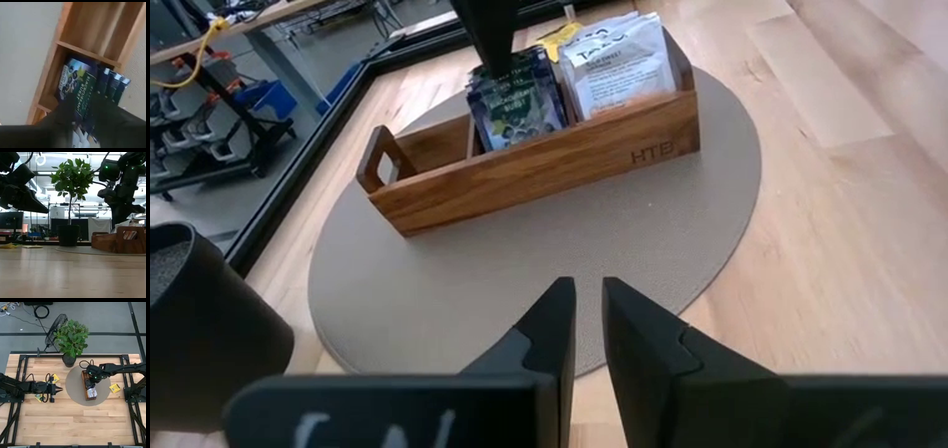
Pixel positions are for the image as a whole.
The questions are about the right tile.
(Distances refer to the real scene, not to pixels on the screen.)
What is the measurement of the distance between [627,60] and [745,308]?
0.17m

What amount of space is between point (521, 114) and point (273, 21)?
2083mm

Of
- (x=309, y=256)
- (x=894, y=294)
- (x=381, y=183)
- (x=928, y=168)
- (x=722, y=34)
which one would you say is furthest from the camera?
(x=722, y=34)

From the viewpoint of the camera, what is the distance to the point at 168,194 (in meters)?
2.74

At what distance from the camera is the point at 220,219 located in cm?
229.8

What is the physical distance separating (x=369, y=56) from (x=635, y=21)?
1.605 ft

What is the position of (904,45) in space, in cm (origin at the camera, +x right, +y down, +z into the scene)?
(26.1, -13.5, 29.7)

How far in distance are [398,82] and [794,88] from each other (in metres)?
0.48

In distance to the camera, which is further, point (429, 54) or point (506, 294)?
point (429, 54)

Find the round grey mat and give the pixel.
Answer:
[522, 299]

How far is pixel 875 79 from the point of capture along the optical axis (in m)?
0.28

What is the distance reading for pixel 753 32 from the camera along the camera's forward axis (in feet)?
1.21

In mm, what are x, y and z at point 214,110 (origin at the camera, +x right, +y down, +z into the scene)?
(-1942, -677, 2295)

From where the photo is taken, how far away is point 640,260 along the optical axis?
0.800 feet

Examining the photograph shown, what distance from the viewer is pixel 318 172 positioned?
45.3 cm

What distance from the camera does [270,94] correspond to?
8.869 feet

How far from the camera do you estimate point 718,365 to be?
0.198 ft

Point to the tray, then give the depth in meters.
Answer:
(522, 156), 0.280 meters

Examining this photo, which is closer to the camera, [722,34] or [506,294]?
[506,294]
